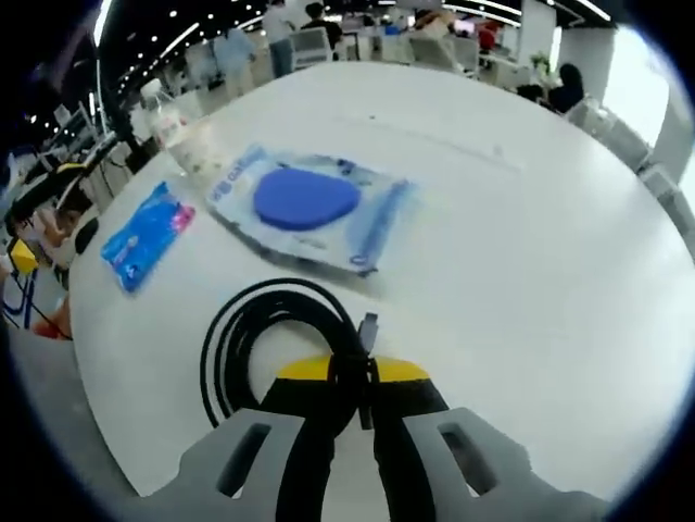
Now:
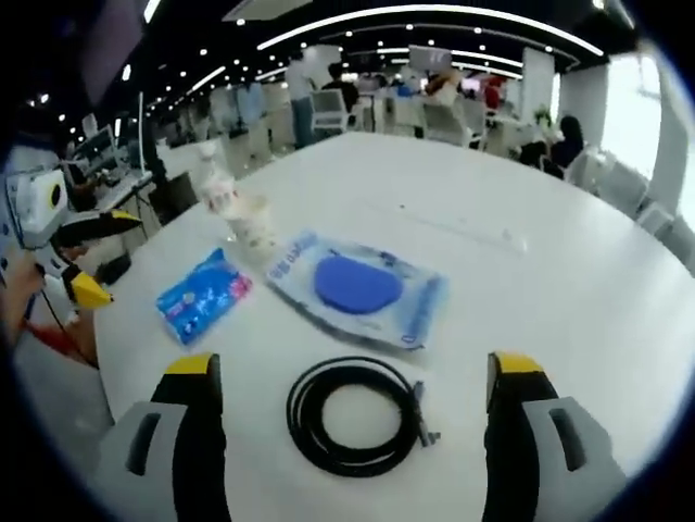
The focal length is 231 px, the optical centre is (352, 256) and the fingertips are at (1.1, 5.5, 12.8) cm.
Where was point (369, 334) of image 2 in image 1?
[309, 254]
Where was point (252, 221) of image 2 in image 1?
[192, 143]
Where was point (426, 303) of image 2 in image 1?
[386, 211]
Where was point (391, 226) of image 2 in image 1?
[359, 137]
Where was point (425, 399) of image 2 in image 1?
[378, 339]
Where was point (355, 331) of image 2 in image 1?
[291, 251]
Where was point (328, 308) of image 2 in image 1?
[265, 226]
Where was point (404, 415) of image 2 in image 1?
[335, 362]
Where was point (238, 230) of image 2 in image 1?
[178, 156]
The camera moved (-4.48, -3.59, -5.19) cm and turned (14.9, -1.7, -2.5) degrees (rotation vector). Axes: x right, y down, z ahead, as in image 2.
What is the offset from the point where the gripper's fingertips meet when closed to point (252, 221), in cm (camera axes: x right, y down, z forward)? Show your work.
In image 1: (192, 143)
Lens distortion: too large to triangulate
Estimated depth: about 28.1 cm
Right of the camera: about -13.1 cm
Down from the camera: about -4.6 cm
From the fingertips = (right, down, depth) - fingertips = (-13.1, -4.6, 28.1) - (1.1, 5.5, 12.8) = (-14.2, -10.1, 15.3) cm
Between the fingers? no
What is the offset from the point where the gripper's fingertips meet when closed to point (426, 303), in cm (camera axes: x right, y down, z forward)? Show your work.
In image 1: (386, 211)
Lens distortion: too large to triangulate
Estimated depth: about 22.5 cm
Right of the camera: about 7.6 cm
Down from the camera: about 4.9 cm
From the fingertips = (right, down, depth) - fingertips = (7.6, 4.9, 22.5) - (1.1, 5.5, 12.8) = (6.5, -0.6, 9.7) cm
Between the fingers? no
